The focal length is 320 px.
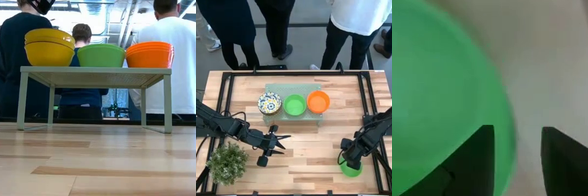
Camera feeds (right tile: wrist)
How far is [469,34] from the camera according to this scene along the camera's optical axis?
13.7 cm

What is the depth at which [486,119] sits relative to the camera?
154mm

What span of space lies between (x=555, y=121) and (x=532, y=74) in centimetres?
2.6

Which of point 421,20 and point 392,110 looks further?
point 392,110

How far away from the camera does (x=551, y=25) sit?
0.132 m

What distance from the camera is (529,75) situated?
0.143m

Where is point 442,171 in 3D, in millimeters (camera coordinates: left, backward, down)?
(11, -73, 17)

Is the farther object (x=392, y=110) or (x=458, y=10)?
(x=392, y=110)

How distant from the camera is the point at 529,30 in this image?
0.133 metres

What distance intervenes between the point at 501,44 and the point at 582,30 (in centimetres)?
3.4

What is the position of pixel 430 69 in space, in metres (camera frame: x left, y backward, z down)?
(0.027, -0.146, -0.013)

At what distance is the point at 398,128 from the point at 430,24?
0.187 ft

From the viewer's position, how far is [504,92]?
0.482 ft

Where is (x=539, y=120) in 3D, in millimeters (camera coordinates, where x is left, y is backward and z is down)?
(-24, -152, 10)

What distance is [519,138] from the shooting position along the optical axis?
0.517 feet

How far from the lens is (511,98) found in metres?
0.148

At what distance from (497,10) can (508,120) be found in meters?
0.052

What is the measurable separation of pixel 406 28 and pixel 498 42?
0.041m

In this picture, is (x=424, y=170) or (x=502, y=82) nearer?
(x=502, y=82)

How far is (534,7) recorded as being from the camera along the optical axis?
5.07 inches

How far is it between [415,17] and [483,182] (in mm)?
88
